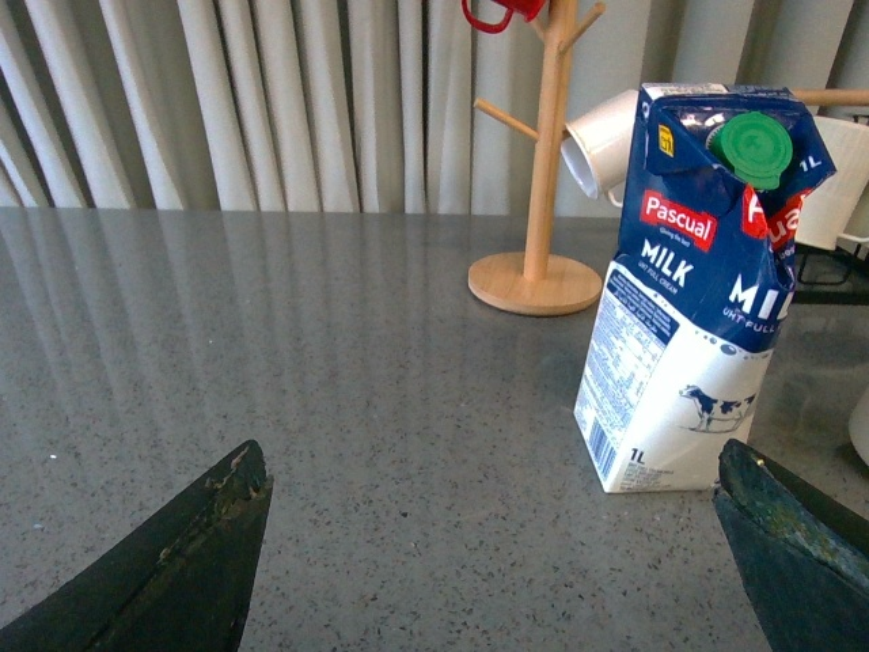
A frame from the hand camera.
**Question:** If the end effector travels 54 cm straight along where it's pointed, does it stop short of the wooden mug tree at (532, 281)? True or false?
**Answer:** False

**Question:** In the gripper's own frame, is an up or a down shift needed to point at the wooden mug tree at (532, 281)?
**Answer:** In the end effector's frame, the vertical direction toward the wooden mug tree at (532, 281) is down.

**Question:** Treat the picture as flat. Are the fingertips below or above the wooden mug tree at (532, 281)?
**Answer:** In the picture, the fingertips are below the wooden mug tree at (532, 281).

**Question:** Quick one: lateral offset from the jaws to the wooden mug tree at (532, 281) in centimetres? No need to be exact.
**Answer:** 9 cm right to line up with the wooden mug tree at (532, 281).

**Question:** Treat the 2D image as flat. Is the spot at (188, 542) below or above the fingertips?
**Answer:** In the 2D image, the spot at (188, 542) is below the fingertips.

